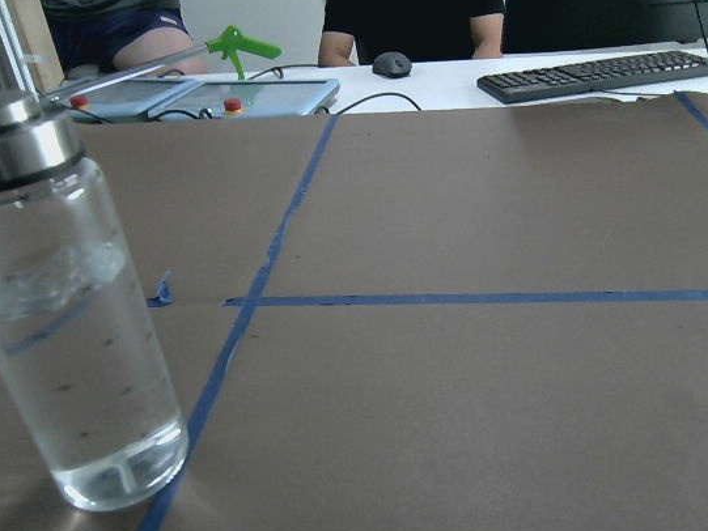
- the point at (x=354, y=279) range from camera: 41.9cm
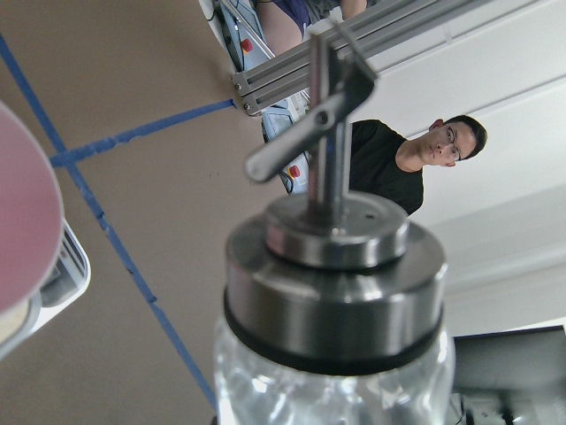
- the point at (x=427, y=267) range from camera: 18.2cm
